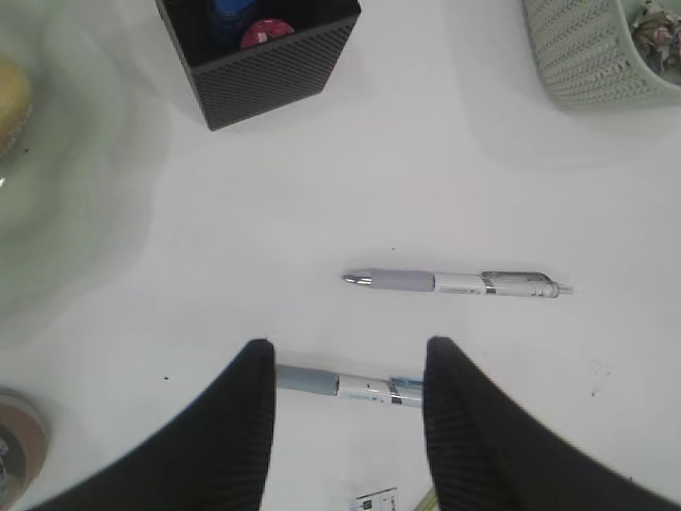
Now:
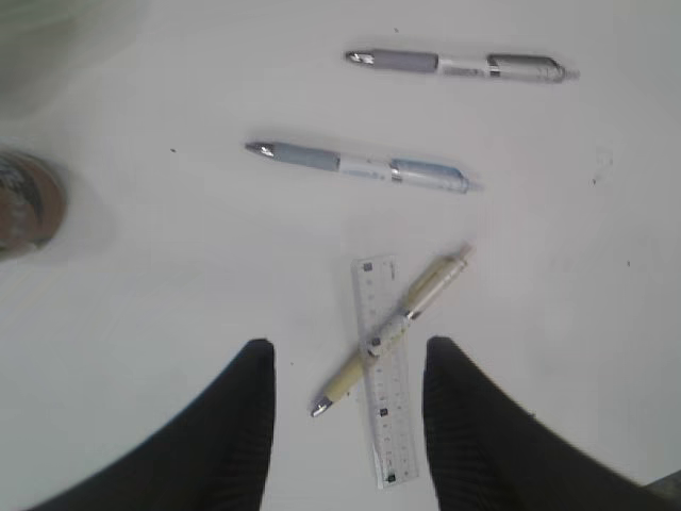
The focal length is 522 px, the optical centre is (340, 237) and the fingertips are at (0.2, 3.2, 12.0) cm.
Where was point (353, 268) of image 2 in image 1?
[352, 506]
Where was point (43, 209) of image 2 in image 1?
[25, 461]
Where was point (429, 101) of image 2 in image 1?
[426, 317]
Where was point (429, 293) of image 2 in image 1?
out of view
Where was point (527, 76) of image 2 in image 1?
[522, 293]
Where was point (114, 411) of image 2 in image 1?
out of view
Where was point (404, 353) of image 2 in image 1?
out of view
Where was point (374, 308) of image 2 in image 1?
out of view
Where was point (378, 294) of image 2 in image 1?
out of view
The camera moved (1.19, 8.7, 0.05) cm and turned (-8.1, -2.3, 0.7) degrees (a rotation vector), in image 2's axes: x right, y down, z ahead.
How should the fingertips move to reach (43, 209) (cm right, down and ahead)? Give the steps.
Same point in image 1: (25, 461)
Lens distortion: small
With the camera's turn undone = (25, 461) rotated by (8.1, 2.3, -0.7) degrees = (69, 378)
Parallax in y = 378 − 209 = 169 px
Pixels from centre = 378 − 237 = 141 px
Depth = (focal length × move down − pixels from centre × move ahead) / parallax = (522 × 8.7 − 141 × 0.05) / 169 = (4541.4 − 7.05) / 169 = 4534.35 / 169 = 26.8 cm
Right of the camera ≈ -15.1 cm
Down from the camera ≈ -1.5 cm
From the fingertips = (right, down, depth) − fingertips = (-15.1, -1.5, 26.8) − (0.2, 3.2, 12.0) = (-15.3, -4.7, 14.8) cm
Would closing now pinch that exact spot? no
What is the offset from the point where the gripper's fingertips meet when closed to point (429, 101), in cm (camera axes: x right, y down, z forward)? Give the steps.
Same point in image 1: (426, 317)
Lens distortion: small
With the camera's turn undone = (426, 317) rotated by (8.1, 2.3, -0.7) degrees = (447, 242)
Parallax in y = 242 − 101 = 141 px
Pixels from centre = 242 − 237 = 5 px
Depth = (focal length × move down − pixels from centre × move ahead) / parallax = (522 × 8.7 − 5 × 0.05) / 141 = (4541.4 − 0.25) / 141 = 4541.15 / 141 = 32.2 cm
Right of the camera = (x − centre x) × depth / focal length = (429 − 340) × 32.2 / 522 = 5.5 cm
Down from the camera = (y − centre y) × depth / focal length = (101 − 237) × 32.2 / 522 = -8.4 cm
From the fingertips = (right, down, depth) − fingertips = (5.5, -8.4, 32.2) − (0.2, 3.2, 12.0) = (5.3, -11.6, 20.2) cm
Would closing now pinch that exact spot? no
